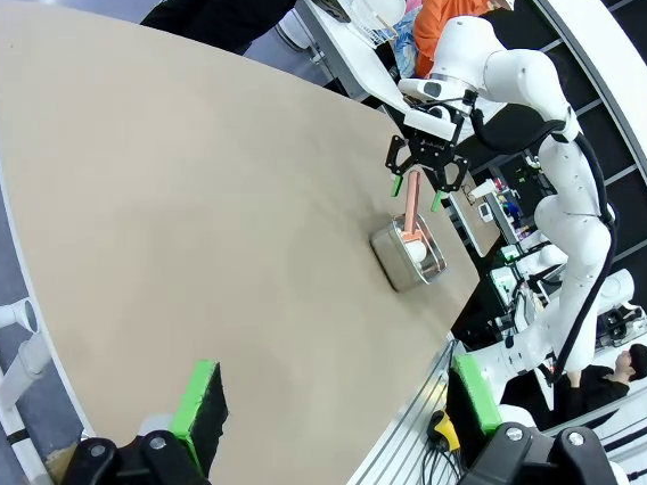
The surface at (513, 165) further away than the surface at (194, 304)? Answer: Yes
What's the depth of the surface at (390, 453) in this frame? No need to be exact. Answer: 688 millimeters
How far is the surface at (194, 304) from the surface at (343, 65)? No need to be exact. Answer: 1228 millimeters
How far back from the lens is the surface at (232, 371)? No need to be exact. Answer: 335 millimeters
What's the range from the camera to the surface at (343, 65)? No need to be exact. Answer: 1352 millimeters
